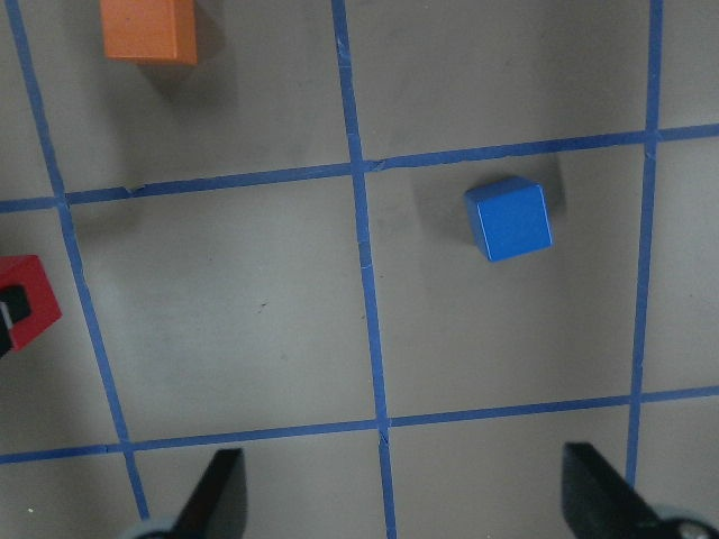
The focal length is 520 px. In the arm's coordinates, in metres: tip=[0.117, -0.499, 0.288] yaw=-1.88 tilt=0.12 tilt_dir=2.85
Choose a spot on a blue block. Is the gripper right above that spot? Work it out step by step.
Blue block: at (508, 208)
Spot straight below the gripper: (375, 260)
Error right in the image ≈ 0.097 m
Error up in the image ≈ 0.048 m
Image right, in the arm's axes = (cos(yaw), sin(yaw)) = (cos(-1.88), sin(-1.88)) = (-0.304, -0.953)
Image up, in the arm's axes = (-sin(yaw), cos(yaw)) = (0.953, -0.304)
Move = error right * image right + error up * image up = 0.097 * (-0.304, -0.953) + 0.048 * (0.953, -0.304) = (0.016, -0.107) m
Target = tip + move = (0.117, -0.499) + (0.016, -0.107) = (0.133, -0.606) m
Distance to move = sqrt(0.016^2 + (-0.107)^2) = 0.108 m
Lined up (within 0.02 m)? 0.108 >= 0.02, so no
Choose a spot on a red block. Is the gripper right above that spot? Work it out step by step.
Red block: at (18, 270)
Spot straight below the gripper: (375, 260)
Error right in the image ≈ -0.236 m
Error up in the image ≈ 0.020 m
Image right, in the arm's axes = (cos(yaw), sin(yaw)) = (cos(-1.88), sin(-1.88)) = (-0.304, -0.953)
Image up, in the arm's axes = (-sin(yaw), cos(yaw)) = (0.953, -0.304)
Move = error right * image right + error up * image up = -0.236 * (-0.304, -0.953) + 0.020 * (0.953, -0.304) = (0.091, 0.219) m
Target = tip + move = (0.117, -0.499) + (0.091, 0.219) = (0.208, -0.280) m
Distance to move = sqrt(0.091^2 + 0.219^2) = 0.237 m
Lined up (within 0.02 m)? 0.237 >= 0.02, so no
